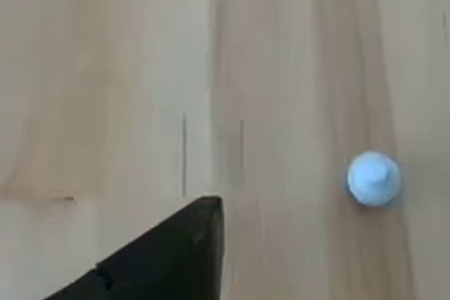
Between the white-capped vial and the image centre, which has the smaller pixel x-coordinate, the object or the centre? the centre
Of the two sideways gaps around the white-capped vial, is the gap to the left border the larger one? yes
